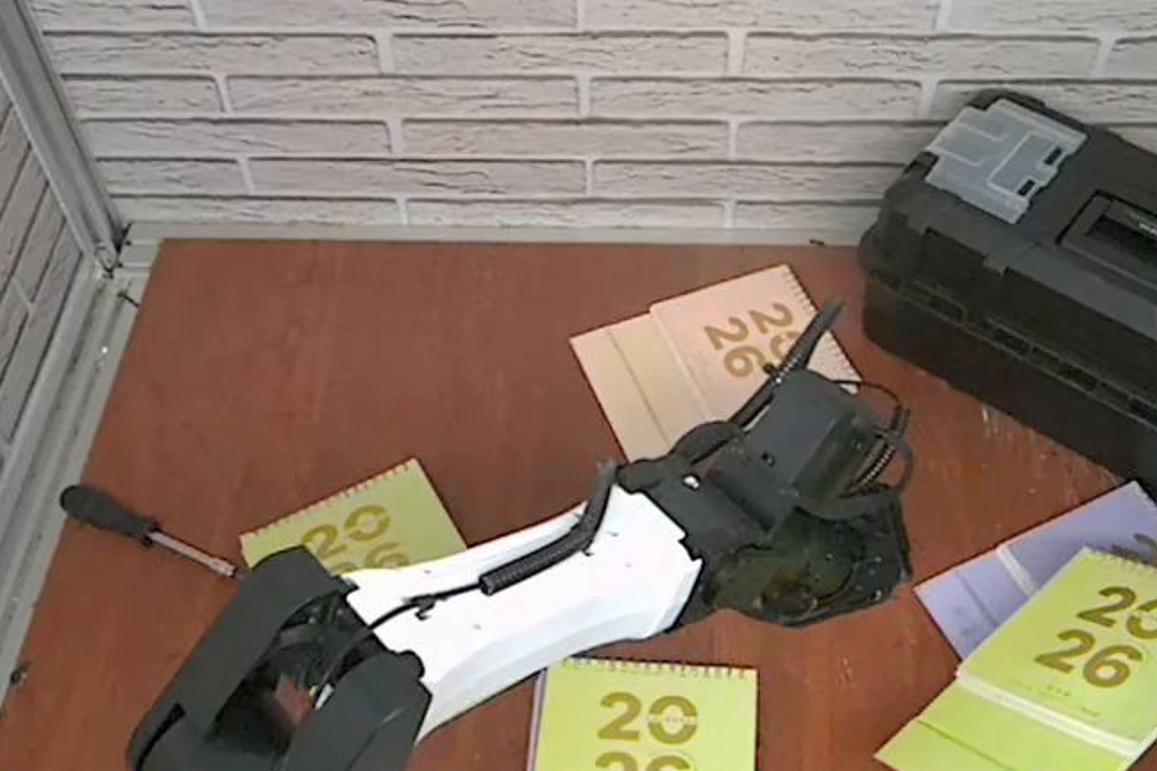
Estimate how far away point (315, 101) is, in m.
1.16
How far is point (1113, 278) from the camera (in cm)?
97.6
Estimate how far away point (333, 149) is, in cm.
120.1
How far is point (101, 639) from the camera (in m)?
0.97
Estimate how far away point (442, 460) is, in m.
1.05
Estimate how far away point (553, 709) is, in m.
0.91
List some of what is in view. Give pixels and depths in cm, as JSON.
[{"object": "black handled screwdriver", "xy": [93, 503], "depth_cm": 103.0}]
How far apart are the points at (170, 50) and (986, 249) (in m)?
0.71
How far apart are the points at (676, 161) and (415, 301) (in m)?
0.28
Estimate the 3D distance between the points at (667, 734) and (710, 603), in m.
0.27
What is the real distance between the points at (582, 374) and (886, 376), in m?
0.27
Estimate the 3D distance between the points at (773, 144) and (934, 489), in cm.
35.6
